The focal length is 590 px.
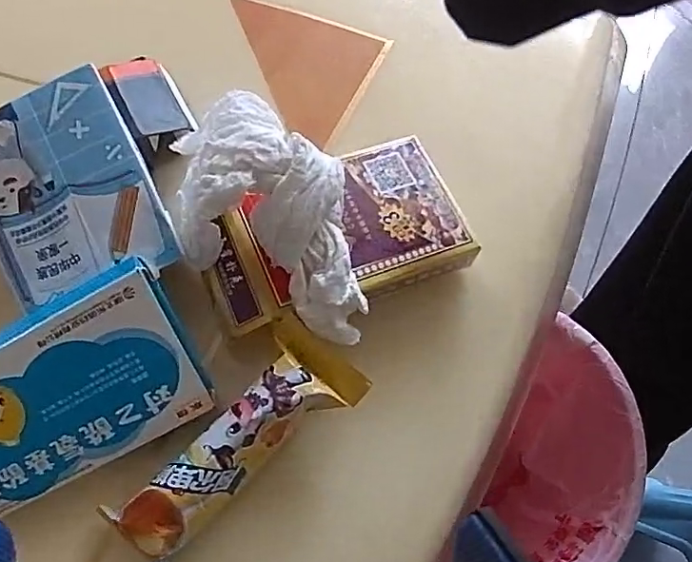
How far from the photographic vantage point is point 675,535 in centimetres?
52.7

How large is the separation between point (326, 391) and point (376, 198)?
0.081 meters

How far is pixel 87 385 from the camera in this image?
0.182m

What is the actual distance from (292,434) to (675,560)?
0.707m

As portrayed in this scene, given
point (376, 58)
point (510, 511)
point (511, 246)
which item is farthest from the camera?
point (510, 511)

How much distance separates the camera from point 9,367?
0.170 meters

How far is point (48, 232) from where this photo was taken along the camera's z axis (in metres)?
0.188

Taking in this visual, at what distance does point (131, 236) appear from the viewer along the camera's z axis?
7.78 inches

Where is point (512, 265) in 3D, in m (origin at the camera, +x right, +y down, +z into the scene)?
(0.074, -0.008, 0.254)

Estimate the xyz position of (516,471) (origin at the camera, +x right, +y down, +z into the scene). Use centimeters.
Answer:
(19.2, 19.9, 59.8)

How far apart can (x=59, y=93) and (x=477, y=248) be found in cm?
16.8

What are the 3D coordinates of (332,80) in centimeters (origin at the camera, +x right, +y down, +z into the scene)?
(-0.4, -10.2, 28.6)

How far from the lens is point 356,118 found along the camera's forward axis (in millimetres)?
277

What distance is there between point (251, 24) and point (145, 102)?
91 millimetres

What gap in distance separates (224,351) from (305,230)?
65mm

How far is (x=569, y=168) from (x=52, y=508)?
0.930ft

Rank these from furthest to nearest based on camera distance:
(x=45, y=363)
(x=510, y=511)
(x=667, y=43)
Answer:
(x=667, y=43)
(x=510, y=511)
(x=45, y=363)

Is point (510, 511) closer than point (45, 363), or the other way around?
point (45, 363)

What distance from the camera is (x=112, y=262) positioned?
0.641 feet

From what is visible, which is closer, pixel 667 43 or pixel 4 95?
pixel 4 95

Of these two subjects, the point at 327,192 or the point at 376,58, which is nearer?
the point at 327,192

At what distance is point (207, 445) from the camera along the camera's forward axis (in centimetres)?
18.6

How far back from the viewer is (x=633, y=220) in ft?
2.708
